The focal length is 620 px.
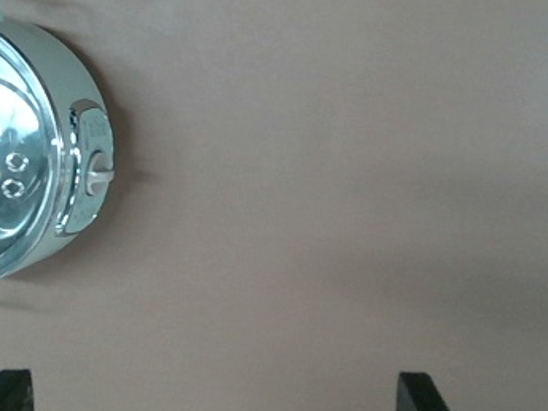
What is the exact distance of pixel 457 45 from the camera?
584 millimetres

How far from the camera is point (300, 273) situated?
631mm

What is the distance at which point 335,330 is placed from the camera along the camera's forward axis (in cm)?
63.8

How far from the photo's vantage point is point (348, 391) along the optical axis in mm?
648

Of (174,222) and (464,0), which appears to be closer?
(464,0)

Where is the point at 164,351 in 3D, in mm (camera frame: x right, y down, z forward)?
(-116, 153, 655)

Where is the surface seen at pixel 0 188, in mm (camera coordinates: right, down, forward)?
(-252, -15, 559)

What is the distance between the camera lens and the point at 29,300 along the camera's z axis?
0.657 m

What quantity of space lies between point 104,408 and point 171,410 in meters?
0.074

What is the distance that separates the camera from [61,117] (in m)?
0.492

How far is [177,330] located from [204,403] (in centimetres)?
8.5

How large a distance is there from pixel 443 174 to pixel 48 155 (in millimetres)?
365

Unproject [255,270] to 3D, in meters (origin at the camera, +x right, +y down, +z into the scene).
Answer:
(-0.019, 0.065, 0.633)

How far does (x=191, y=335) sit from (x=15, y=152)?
25.7 centimetres

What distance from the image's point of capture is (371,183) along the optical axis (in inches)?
24.06

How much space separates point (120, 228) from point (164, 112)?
0.425ft

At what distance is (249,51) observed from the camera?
0.597 meters

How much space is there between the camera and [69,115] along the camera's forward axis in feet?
1.653

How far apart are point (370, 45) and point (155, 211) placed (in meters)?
0.270

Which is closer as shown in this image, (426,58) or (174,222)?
(426,58)

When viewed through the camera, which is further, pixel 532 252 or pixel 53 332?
pixel 53 332
